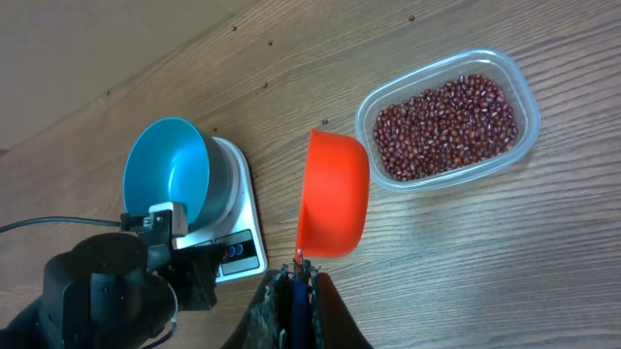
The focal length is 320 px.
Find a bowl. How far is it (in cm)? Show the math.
Pixel: (483, 61)
Endpoints: (426, 65), (468, 180)
Size in pixels = √((468 - 426)² + (180 - 65)²) = 122 px
Physical size ≈ 12.0 cm
Distance from the camera = focal length × physical size / size in pixels = 320 × 12.0 / 122 = 31.5 cm
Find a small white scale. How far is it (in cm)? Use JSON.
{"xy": [234, 232], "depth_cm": 45.2}
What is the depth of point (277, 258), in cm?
43.8
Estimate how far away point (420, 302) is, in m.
0.350
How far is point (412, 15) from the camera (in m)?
0.402
